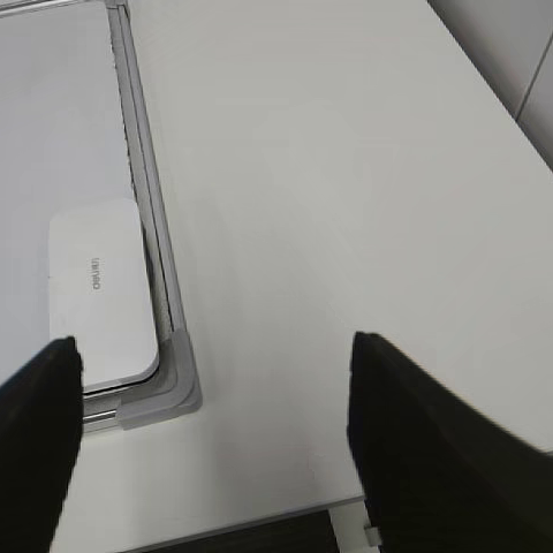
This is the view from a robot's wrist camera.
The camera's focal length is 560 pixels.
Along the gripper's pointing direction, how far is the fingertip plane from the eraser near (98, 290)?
Around 9 inches
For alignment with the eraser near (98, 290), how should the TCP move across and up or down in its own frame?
3 inches to the left and 4 inches down
